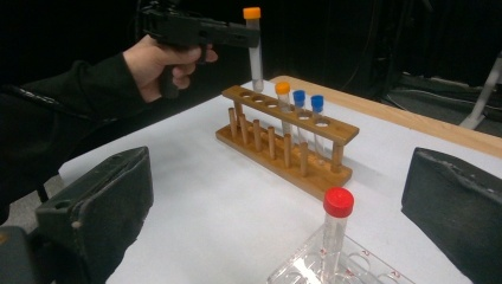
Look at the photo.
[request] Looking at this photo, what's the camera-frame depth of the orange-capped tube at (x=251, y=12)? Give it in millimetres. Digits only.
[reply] 323
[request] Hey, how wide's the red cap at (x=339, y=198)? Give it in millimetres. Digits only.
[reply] 20
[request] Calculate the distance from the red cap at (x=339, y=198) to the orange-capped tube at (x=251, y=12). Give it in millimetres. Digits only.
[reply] 254
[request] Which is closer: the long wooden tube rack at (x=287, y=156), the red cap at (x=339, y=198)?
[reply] red cap
